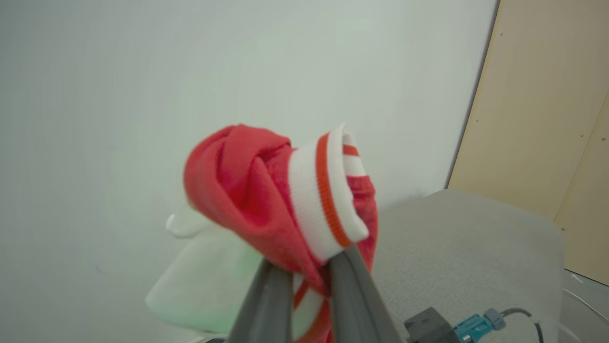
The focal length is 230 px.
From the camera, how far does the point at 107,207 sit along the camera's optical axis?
0.414m

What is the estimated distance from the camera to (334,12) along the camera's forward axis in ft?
2.006

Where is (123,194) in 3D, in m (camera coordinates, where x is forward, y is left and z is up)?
(0.425, 0.340, -0.024)

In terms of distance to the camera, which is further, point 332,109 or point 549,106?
point 549,106

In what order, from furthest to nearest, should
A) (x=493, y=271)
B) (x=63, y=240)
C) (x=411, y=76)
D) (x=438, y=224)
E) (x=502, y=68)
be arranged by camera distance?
(x=502, y=68) > (x=411, y=76) > (x=438, y=224) > (x=493, y=271) > (x=63, y=240)

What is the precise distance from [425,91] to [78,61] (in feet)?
3.861

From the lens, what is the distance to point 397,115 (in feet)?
3.159

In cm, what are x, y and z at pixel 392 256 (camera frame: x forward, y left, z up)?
(63.1, -23.9, -20.4)

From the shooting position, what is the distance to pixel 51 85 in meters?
0.324

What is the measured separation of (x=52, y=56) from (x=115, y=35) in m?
0.094

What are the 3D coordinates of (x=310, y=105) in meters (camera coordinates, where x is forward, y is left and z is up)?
(0.656, -0.016, 0.216)

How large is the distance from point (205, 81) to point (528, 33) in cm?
137.3

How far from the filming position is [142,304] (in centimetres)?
50.0

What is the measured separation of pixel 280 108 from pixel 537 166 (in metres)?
1.270

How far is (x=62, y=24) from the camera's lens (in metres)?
0.312

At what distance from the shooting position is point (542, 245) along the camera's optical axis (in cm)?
72.7

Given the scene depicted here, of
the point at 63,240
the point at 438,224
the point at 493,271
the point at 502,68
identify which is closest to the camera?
the point at 63,240

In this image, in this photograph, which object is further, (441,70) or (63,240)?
(441,70)

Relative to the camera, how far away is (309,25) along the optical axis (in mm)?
578

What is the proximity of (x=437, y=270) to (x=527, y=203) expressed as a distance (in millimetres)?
906

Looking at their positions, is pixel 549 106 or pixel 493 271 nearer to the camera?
pixel 493 271

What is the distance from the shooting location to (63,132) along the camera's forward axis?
0.347 m

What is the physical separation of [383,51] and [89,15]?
0.779 m
